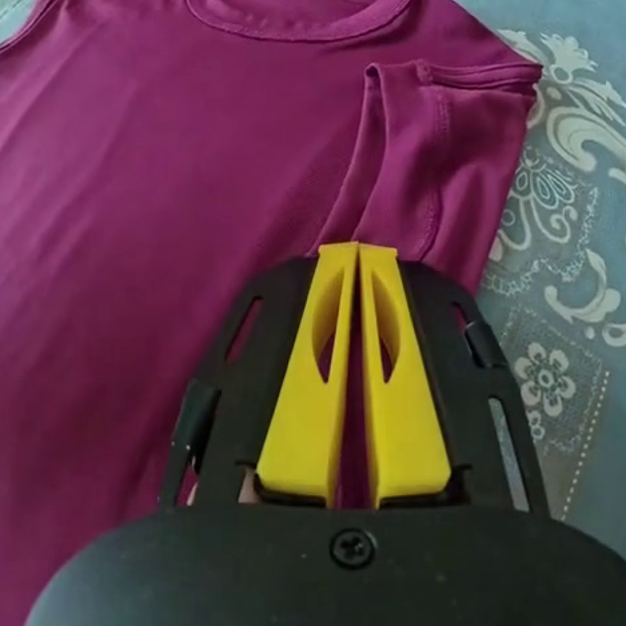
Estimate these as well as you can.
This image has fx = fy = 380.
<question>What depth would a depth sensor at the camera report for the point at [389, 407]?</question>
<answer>roughly 7.4 centimetres</answer>
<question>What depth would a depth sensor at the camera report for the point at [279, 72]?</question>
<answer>roughly 24.3 centimetres</answer>
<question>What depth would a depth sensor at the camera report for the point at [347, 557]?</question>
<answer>roughly 5.1 centimetres</answer>
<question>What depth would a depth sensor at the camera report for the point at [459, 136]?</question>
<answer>roughly 20.9 centimetres</answer>
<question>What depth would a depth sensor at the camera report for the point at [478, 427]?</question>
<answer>roughly 6.8 centimetres</answer>
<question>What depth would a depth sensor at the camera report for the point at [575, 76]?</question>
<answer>roughly 22.9 centimetres</answer>
